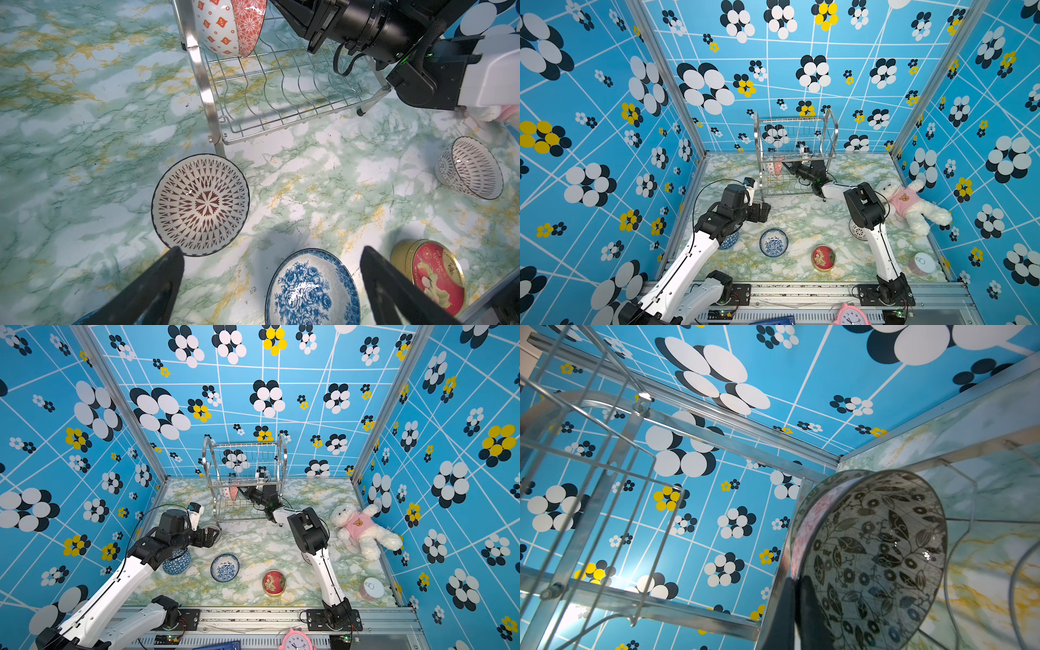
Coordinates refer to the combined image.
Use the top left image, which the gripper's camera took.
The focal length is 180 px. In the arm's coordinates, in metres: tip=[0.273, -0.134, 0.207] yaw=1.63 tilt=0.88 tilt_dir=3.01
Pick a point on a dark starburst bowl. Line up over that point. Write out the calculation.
Dark starburst bowl: at (200, 205)
Going straight down, the gripper lands at: (239, 240)
Gap right in the image: about -0.060 m
Gap up in the image: about 0.046 m
Image right, in the arm's axes = (cos(yaw), sin(yaw)) = (cos(1.63), sin(1.63)) = (-0.059, 0.998)
Image up, in the arm's axes = (-sin(yaw), cos(yaw)) = (-0.998, -0.059)
Move = gap right * image right + gap up * image up = -0.060 * (-0.059, 0.998) + 0.046 * (-0.998, -0.059) = (-0.042, -0.063) m
Goal = tip + move = (0.273, -0.134) + (-0.042, -0.063) = (0.231, -0.197) m
Length of the move = sqrt((-0.042)^2 + (-0.063)^2) = 0.076 m
Already lined up (within 0.02 m)? 0.076 >= 0.02, so no
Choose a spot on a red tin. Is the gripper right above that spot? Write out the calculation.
Red tin: at (433, 281)
Going straight down, the gripper lands at: (239, 240)
Gap right in the image: about 0.287 m
Gap up in the image: about -0.054 m
Image right, in the arm's axes = (cos(yaw), sin(yaw)) = (cos(1.63), sin(1.63)) = (-0.059, 0.998)
Image up, in the arm's axes = (-sin(yaw), cos(yaw)) = (-0.998, -0.059)
Move = gap right * image right + gap up * image up = 0.287 * (-0.059, 0.998) + (-0.054) * (-0.998, -0.059) = (0.037, 0.290) m
Goal = tip + move = (0.273, -0.134) + (0.037, 0.290) = (0.310, 0.156) m
Length of the move = sqrt(0.037^2 + 0.290^2) = 0.292 m
Lined up (within 0.02 m)? 0.292 >= 0.02, so no
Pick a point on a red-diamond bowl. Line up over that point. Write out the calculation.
Red-diamond bowl: at (216, 25)
Going straight down, the gripper lands at: (239, 240)
Gap right in the image: about -0.054 m
Gap up in the image: about 0.248 m
Image right, in the arm's axes = (cos(yaw), sin(yaw)) = (cos(1.63), sin(1.63)) = (-0.059, 0.998)
Image up, in the arm's axes = (-sin(yaw), cos(yaw)) = (-0.998, -0.059)
Move = gap right * image right + gap up * image up = -0.054 * (-0.059, 0.998) + 0.248 * (-0.998, -0.059) = (-0.244, -0.069) m
Goal = tip + move = (0.273, -0.134) + (-0.244, -0.069) = (0.029, -0.203) m
Length of the move = sqrt((-0.244)^2 + (-0.069)^2) = 0.254 m
Already lined up (within 0.02 m)? 0.254 >= 0.02, so no
